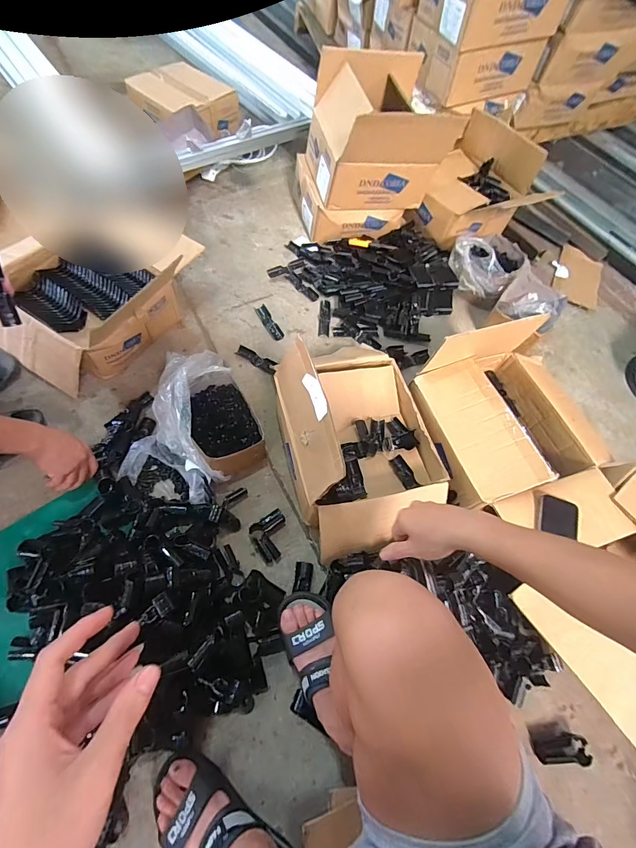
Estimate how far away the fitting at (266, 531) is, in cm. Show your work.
Opposite edges: (272, 511), (271, 565)
Actual size ≈ 11.2 cm
Size in the image = √((272 − 271)² + (565 − 511)²) = 54 px
Focal length ≈ 380 px
Distance from the camera = focal length × actual size / size in the image = 380 × 11.2 / 54 = 78.8 cm
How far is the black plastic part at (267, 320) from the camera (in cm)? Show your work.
Opposite edges: (258, 307), (280, 340)
Actual size ≈ 11.5 cm
Size in the image = √((280 − 258)² + (340 − 307)²) = 40 px
Distance from the camera = focal length × actual size / size in the image = 380 × 11.5 / 40 = 109.2 cm
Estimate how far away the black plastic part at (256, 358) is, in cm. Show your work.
Opposite edges: (236, 350), (275, 370)
Actual size ≈ 11.7 cm
Size in the image = √((275 − 236)² + (370 − 350)²) = 44 px
Distance from the camera = focal length × actual size / size in the image = 380 × 11.7 / 44 = 101.0 cm
